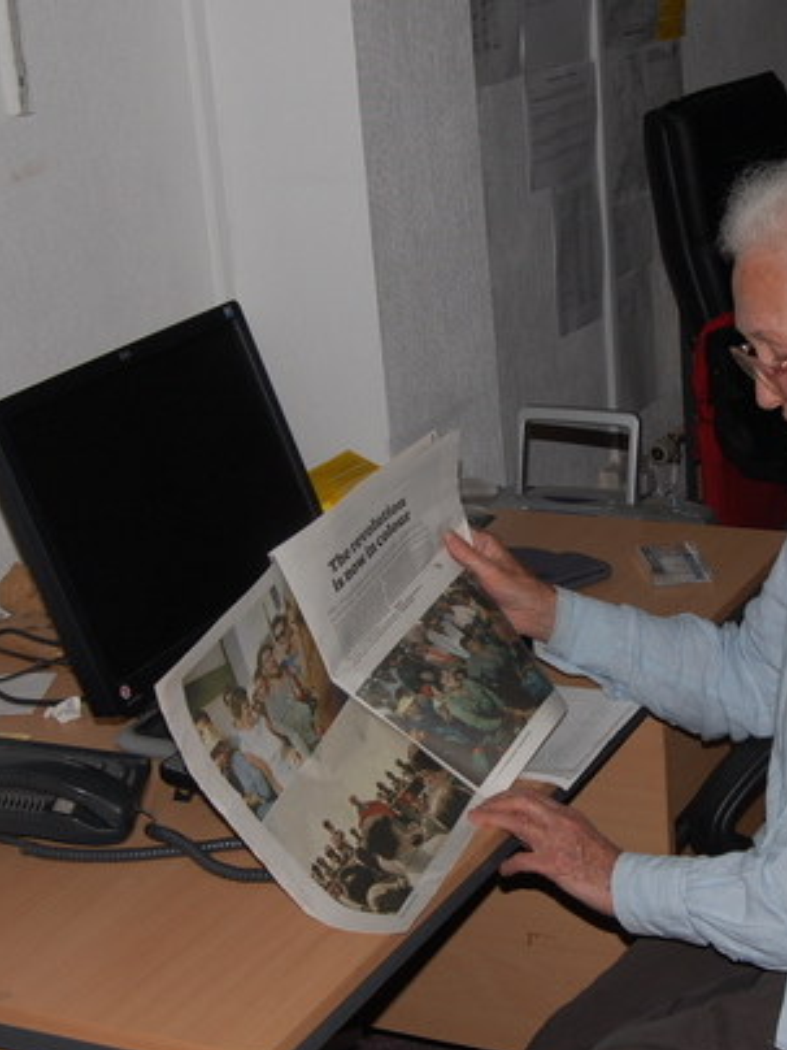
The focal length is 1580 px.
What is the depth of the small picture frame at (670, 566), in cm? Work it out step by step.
Opposite edges: (644, 566), (704, 559)
Real size ~ 7.3 cm
Size in pixels = sqrt((704 - 644)**2 + (566 - 559)**2) = 60 px
Distance = focal length * real size / size in pixels = 1580 * 7.3 / 60 = 192.2 cm
